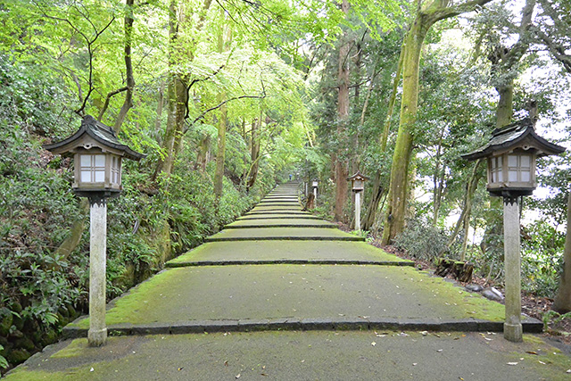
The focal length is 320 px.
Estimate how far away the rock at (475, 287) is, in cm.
472.1
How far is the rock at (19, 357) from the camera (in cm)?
280.9
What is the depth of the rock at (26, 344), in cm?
292.6
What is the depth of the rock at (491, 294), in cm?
440.2
